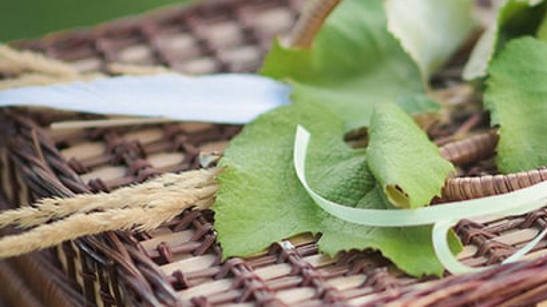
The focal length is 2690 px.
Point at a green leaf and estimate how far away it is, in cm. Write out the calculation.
Pixel: (288, 203)
Endpoints: (224, 156), (431, 235)
Size in pixels = √((431 − 224)² + (235 − 156)²) = 222 px
Real size ≈ 8.2 cm
Distance = focal length × real size ÷ size in pixels = 2690 × 8.2 ÷ 222 = 99.4 cm
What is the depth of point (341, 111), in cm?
106.1
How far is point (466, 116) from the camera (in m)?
1.077
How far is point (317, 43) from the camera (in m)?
1.092
